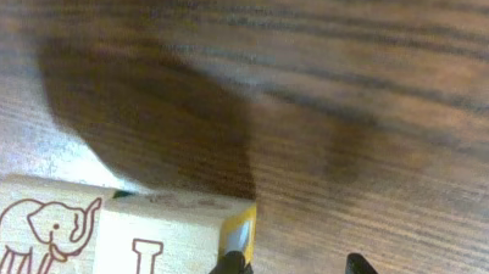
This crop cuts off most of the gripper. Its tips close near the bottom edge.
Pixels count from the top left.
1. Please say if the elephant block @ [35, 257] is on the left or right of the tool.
left
